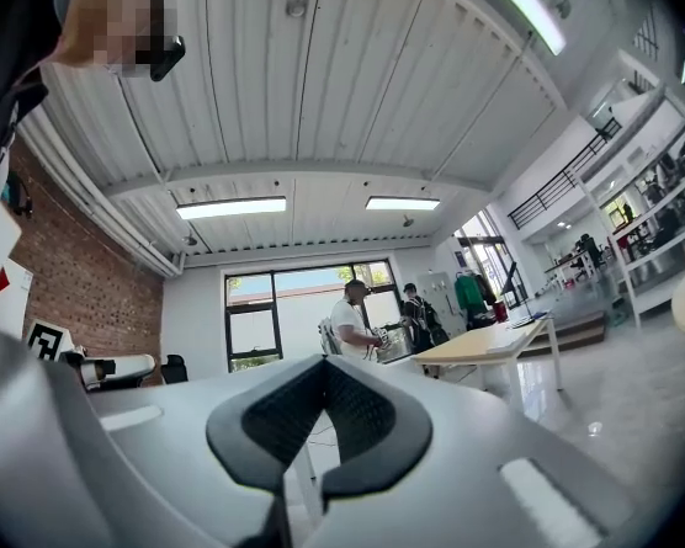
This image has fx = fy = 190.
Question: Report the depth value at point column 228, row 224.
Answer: Around 234.1 cm.

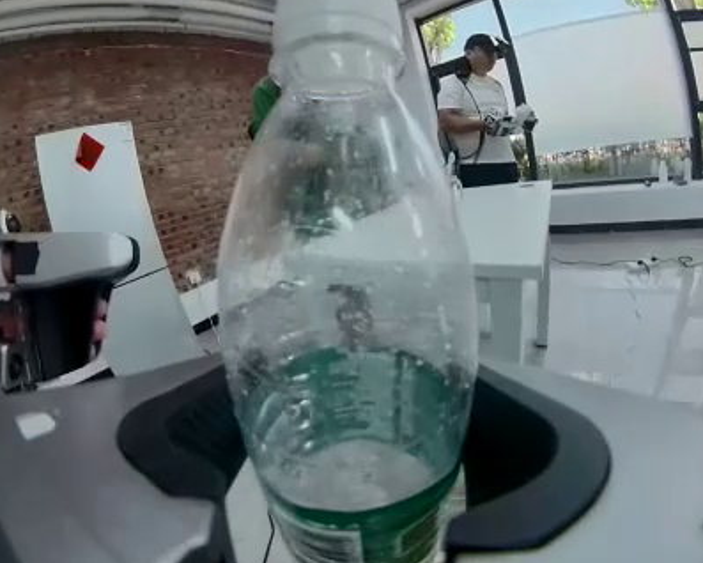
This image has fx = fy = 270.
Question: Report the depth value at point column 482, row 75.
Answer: Around 116.7 cm.

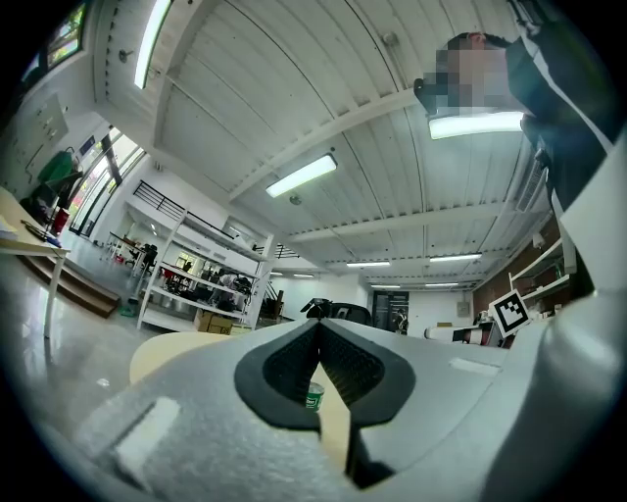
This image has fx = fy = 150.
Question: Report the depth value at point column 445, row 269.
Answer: Around 403.1 cm.

